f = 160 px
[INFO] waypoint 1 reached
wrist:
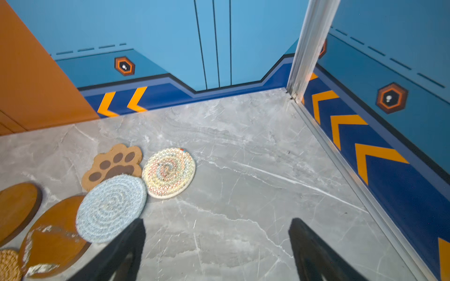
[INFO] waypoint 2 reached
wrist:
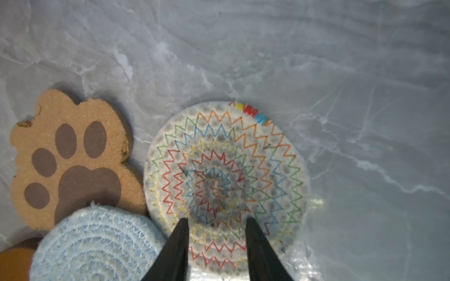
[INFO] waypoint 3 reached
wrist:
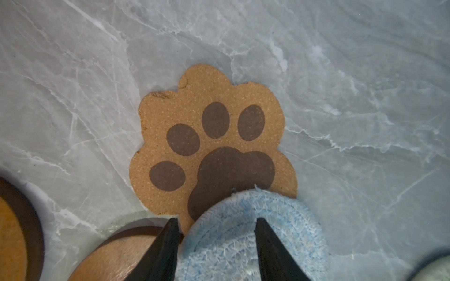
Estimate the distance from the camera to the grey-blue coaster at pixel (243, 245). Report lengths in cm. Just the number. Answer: 10.6
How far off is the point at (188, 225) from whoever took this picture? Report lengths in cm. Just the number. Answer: 11.4
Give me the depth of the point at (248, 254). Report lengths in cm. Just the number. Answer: 10.6
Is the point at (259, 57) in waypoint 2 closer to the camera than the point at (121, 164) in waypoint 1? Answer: yes
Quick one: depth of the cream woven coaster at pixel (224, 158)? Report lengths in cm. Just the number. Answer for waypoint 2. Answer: 10.1
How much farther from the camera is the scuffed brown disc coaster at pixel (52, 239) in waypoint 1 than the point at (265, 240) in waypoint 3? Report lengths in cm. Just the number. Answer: 17.5
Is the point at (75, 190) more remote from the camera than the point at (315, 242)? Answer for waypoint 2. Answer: yes
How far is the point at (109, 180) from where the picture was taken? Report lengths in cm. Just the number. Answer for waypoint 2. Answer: 11.5
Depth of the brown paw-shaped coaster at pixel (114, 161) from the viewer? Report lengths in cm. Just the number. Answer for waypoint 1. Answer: 33.8
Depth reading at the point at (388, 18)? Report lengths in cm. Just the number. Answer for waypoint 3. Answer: 12.9
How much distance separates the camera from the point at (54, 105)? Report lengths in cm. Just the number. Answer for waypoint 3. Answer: 11.6
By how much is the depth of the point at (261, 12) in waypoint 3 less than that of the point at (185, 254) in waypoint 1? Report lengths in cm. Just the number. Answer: 10.6
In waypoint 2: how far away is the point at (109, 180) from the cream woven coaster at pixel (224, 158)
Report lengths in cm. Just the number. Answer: 8.6
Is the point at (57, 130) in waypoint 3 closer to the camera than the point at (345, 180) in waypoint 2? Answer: no
